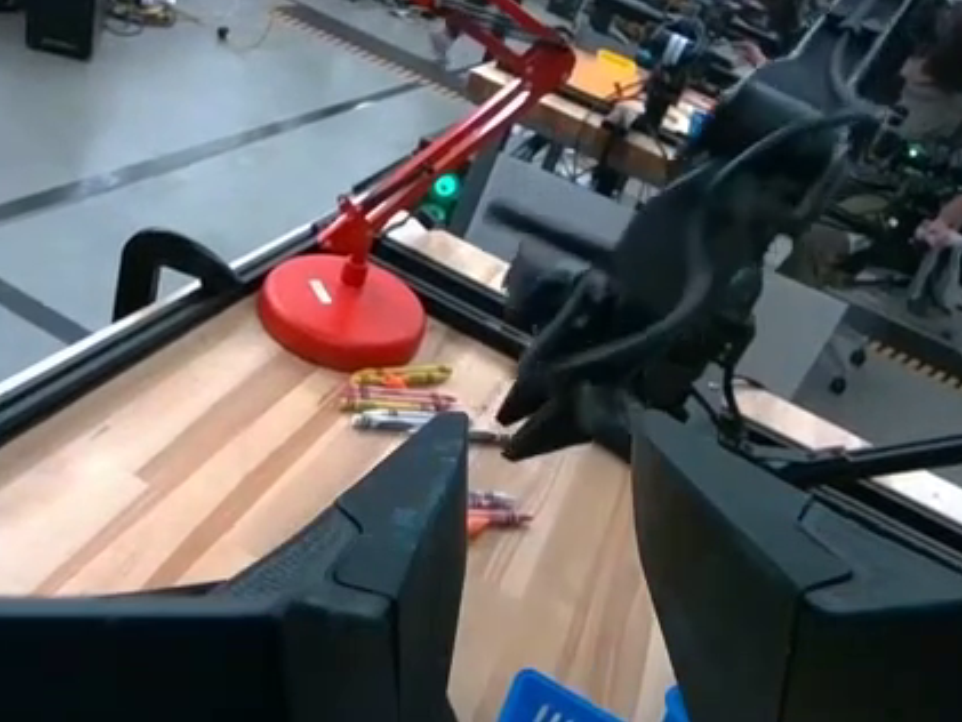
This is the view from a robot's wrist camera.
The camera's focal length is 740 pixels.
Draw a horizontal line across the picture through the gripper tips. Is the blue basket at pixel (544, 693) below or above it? Below.
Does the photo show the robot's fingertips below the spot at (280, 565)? No.
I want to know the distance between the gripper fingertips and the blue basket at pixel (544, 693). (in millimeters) 311 mm.
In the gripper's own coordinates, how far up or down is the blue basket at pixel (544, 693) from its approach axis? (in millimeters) 247 mm down.
